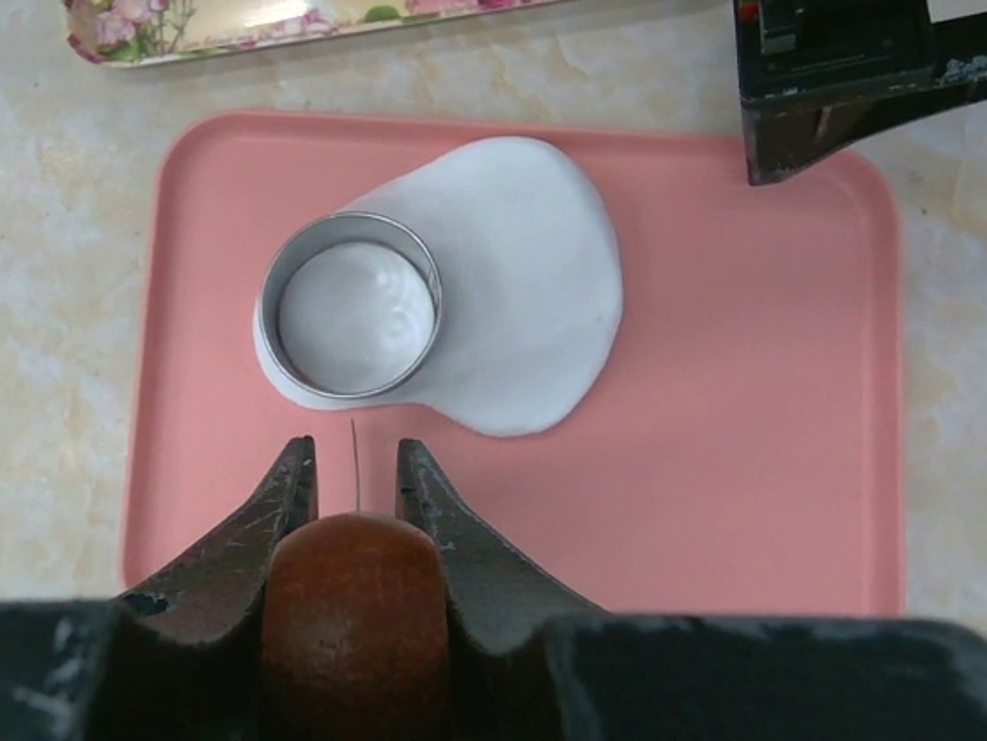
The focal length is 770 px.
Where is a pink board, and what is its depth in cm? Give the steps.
Position in the image: (704, 497)
Edge pixels: (144, 343), (899, 386)
Size in pixels = sqrt((899 - 144)**2 + (386 - 343)**2) = 756 px
Real size ~ 31.4 cm
Depth = focal length * real size / size in pixels = 770 * 31.4 / 756 = 32.0 cm
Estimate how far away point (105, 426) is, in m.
0.320
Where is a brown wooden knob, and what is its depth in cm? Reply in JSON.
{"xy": [385, 670], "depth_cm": 8.0}
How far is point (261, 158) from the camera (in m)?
0.329
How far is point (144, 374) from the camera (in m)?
0.316
